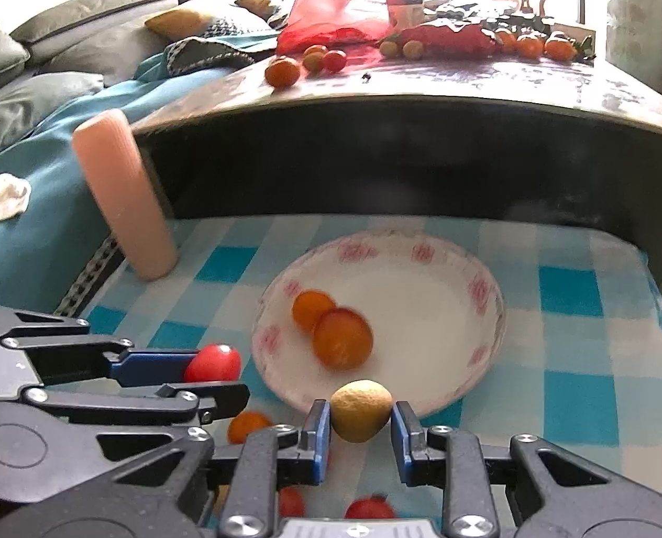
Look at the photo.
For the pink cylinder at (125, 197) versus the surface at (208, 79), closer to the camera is the pink cylinder at (125, 197).
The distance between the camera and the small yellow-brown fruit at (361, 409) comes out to 13.1 cm.
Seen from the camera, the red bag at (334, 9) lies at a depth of 64.4 cm.
